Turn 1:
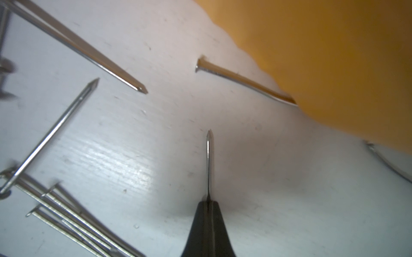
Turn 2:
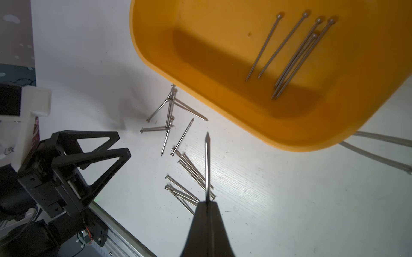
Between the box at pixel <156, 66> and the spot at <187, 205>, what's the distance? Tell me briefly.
Around 0.226 m, point to point.

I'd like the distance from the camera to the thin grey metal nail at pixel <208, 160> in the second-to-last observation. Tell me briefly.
0.075 m.

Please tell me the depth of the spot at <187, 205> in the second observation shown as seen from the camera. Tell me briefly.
Around 0.266 m.

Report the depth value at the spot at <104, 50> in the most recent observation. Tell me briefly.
Around 0.277 m.

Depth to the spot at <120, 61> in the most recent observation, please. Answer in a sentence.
It's roughly 0.267 m from the lens.

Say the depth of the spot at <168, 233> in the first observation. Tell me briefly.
0.082 m or so.

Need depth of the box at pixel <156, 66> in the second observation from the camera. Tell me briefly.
Roughly 0.159 m from the viewpoint.

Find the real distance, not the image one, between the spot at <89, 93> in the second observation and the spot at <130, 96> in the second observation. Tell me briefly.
roughly 0.124 m

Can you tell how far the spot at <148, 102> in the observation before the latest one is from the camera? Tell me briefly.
Maybe 0.066 m.

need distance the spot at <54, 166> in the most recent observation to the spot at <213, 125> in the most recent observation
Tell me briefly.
Around 0.183 m, point to point.

